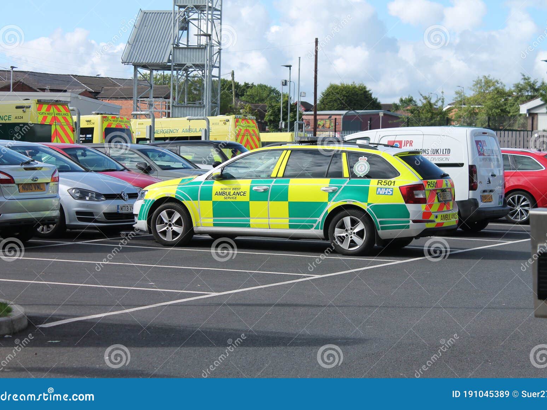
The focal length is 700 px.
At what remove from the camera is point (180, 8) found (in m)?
37.4

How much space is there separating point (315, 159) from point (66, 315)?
5189 millimetres

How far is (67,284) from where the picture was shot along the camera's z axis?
7.96 metres

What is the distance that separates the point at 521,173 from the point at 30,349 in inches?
497

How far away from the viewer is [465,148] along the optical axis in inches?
503

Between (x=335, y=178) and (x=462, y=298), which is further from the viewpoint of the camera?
(x=335, y=178)

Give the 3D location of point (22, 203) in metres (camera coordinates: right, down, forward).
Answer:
(-3.76, -0.02, 10.50)

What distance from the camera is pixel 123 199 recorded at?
12233 mm

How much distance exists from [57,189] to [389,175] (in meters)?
5.22

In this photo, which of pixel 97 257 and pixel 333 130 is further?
pixel 333 130

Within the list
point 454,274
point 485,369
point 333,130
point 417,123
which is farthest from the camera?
point 333,130

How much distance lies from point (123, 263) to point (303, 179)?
291 centimetres

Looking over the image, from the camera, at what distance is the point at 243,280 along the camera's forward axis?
8346 mm

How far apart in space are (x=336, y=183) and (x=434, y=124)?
21316 millimetres

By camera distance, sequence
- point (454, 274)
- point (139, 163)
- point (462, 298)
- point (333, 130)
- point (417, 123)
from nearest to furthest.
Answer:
point (462, 298) < point (454, 274) < point (139, 163) < point (417, 123) < point (333, 130)

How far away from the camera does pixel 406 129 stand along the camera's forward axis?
13.8 meters

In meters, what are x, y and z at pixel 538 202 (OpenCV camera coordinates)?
(5.80, -0.06, 15.23)

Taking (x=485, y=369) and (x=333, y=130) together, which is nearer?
(x=485, y=369)

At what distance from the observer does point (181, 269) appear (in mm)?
9116

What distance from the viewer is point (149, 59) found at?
39.2 meters

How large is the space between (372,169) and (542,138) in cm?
2039

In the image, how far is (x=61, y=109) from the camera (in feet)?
71.7

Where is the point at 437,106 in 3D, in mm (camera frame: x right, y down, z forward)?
(13265, -8010, 56461)
